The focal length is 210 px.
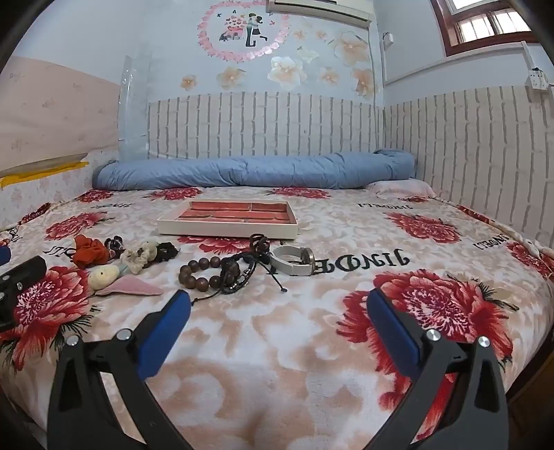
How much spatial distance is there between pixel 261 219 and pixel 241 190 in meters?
0.427

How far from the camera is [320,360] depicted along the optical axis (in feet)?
0.559

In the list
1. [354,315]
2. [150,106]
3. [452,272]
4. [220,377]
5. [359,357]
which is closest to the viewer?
[220,377]

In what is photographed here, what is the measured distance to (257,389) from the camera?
138mm

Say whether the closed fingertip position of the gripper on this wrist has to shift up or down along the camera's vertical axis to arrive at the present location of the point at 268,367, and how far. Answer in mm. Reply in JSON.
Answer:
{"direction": "down", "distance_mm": 90}

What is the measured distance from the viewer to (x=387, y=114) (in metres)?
1.351

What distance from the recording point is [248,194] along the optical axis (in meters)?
0.903

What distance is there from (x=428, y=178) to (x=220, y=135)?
1.400 m

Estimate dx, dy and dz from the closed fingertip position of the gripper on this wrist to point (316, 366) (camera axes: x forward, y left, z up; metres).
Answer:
(0.035, -0.035, -0.091)

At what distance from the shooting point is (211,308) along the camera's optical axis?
240mm

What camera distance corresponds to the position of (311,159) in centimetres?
116.9

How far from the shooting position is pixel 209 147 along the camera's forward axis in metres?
1.397

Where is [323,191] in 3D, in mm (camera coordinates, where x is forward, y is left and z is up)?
(1016, -225, 172)

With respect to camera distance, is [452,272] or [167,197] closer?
[452,272]

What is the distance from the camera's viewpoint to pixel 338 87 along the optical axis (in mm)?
1316

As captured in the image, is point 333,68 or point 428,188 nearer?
point 428,188

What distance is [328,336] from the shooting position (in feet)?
0.658

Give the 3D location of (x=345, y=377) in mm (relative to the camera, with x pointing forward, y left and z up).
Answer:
(149, -61, -134)

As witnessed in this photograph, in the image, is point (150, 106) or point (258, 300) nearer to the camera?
point (258, 300)

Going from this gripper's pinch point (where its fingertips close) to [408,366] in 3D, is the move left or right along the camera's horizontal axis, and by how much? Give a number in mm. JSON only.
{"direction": "right", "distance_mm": 49}

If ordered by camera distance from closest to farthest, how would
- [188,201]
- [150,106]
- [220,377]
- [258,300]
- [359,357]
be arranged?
[220,377]
[359,357]
[258,300]
[188,201]
[150,106]

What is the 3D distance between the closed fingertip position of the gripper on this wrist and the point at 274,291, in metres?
0.161

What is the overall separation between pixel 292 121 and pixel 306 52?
23.67 inches

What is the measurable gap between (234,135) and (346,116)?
2.759 ft

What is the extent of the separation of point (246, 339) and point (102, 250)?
1.029 ft

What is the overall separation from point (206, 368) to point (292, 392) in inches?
3.03

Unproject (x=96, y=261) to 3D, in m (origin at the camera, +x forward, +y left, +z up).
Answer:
(0.286, 0.337, -0.064)
